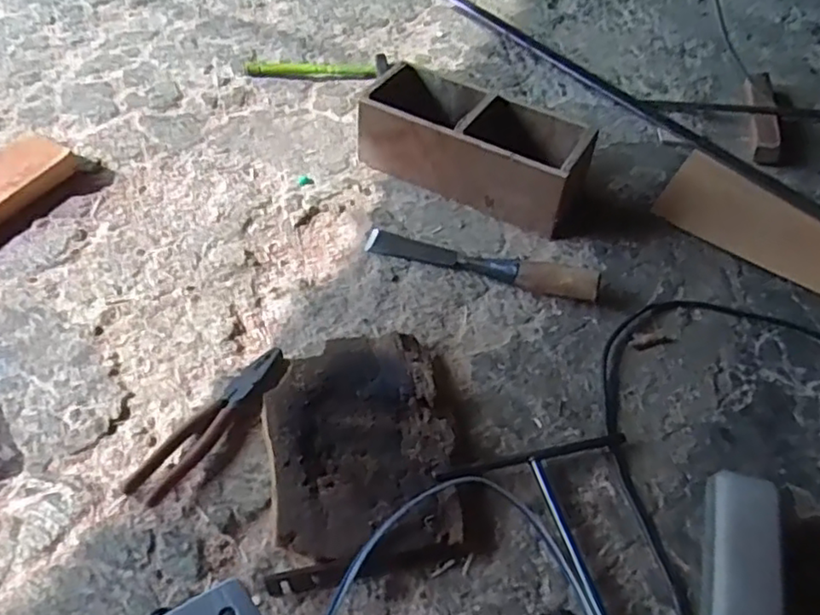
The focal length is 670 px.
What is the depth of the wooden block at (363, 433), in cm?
63.6
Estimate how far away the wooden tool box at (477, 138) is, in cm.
90.4
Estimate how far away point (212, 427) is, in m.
0.638
